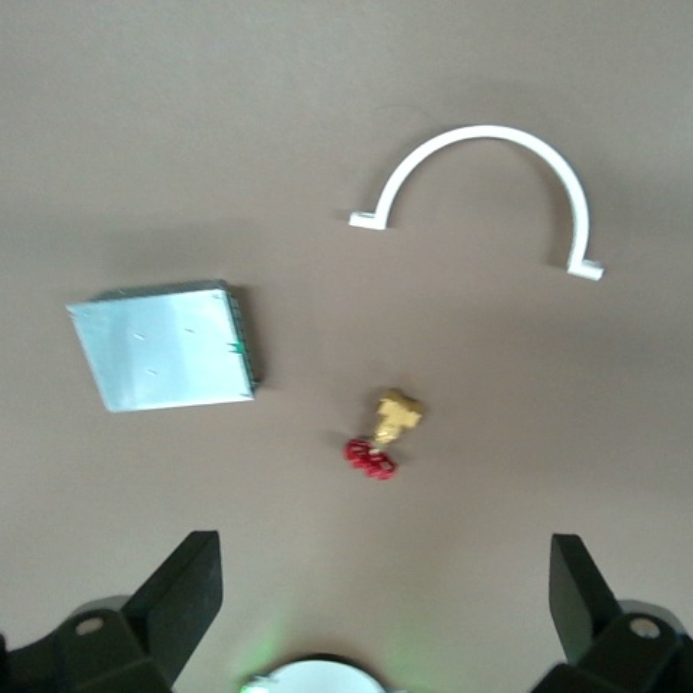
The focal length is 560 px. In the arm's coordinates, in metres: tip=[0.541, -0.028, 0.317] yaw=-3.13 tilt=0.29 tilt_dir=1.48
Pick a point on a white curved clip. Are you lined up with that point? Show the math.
White curved clip: pixel (583, 267)
Going straight down, the gripper lands at: (419, 284)
Error right in the image ≈ 0.128 m
Error up in the image ≈ 0.020 m
Image right, in the arm's axes = (cos(yaw), sin(yaw)) = (cos(-3.13), sin(-3.13)) = (-1.000, -0.012)
Image up, in the arm's axes = (-sin(yaw), cos(yaw)) = (0.012, -1.000)
Move = error right * image right + error up * image up = 0.128 * (-1.000, -0.012) + 0.020 * (0.012, -1.000) = (-0.128, -0.022) m
Target = tip + move = (0.541, -0.028) + (-0.128, -0.022) = (0.413, -0.050) m
Length of the move = sqrt((-0.128)^2 + (-0.022)^2) = 0.130 m
Lined up (within 0.02 m)? 0.130 >= 0.02, so no
